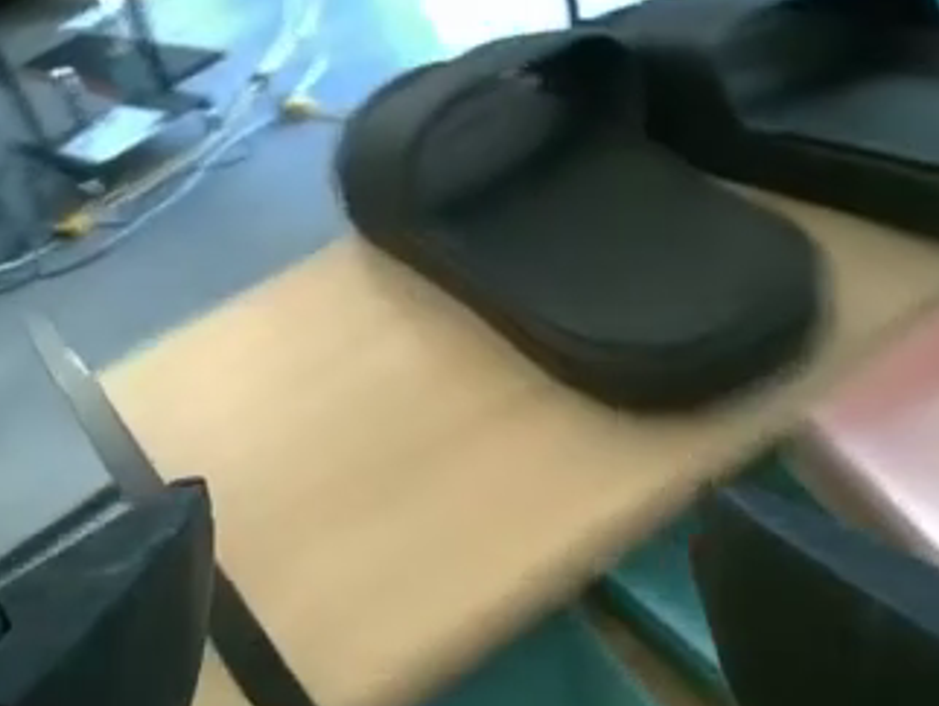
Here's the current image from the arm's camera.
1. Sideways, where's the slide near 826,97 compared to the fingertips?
My estimate is 156mm right.
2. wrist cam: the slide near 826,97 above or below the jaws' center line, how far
It's 32mm up.
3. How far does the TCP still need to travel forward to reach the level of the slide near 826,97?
244mm.
